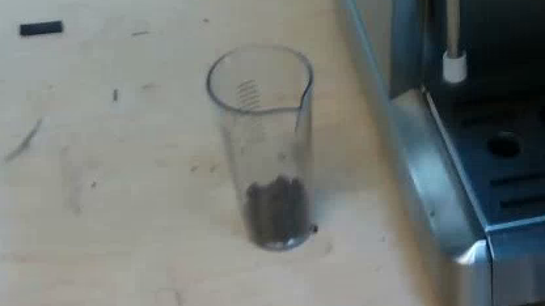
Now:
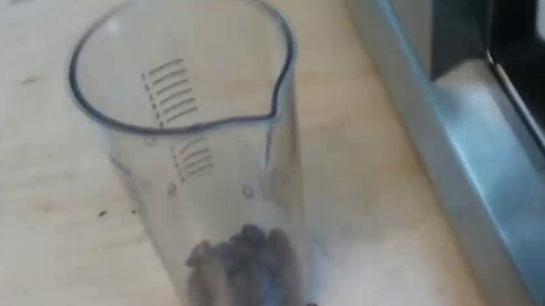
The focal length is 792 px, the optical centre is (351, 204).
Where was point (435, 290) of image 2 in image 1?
[385, 221]
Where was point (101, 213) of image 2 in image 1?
[192, 169]
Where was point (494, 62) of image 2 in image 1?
[425, 91]
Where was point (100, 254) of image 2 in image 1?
[191, 191]
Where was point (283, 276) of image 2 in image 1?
[298, 200]
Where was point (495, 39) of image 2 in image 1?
[427, 78]
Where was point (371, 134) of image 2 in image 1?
[358, 131]
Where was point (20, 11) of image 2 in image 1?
[138, 41]
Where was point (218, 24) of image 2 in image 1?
[273, 64]
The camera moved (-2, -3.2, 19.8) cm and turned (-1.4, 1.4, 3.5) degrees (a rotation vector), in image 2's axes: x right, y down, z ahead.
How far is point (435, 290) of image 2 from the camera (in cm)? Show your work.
In image 1: (385, 221)
Lens distortion: small
Corrected for the turn = (385, 221) rotated by (1.4, -1.4, -3.5) degrees = (366, 200)
Parallax in y = 200 - 290 = -90 px
Pixels from centre = 200 - 204 = -4 px
Depth = (focal length * move down - pixels from centre * move ahead) / parallax = (792 * (-3.2) - (-4) * 19.8) / (-90) = (-2534.4 - (-79.2)) / (-90) = -2455.2 / (-90) = 27.3 cm
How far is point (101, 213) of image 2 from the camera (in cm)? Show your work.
In image 1: (192, 169)
Lens distortion: small
Corrected for the turn = (192, 169) rotated by (1.4, -1.4, -3.5) degrees = (169, 160)
Parallax in x = 169 - 101 = 68 px
Pixels from centre = 169 - 351 = -182 px
Depth = (focal length * move right - pixels from centre * move ahead) / parallax = (792 * (-2) - (-182) * 19.8) / 68 = (-1584 - (-3603.6)) / 68 = 2019.6 / 68 = 29.7 cm
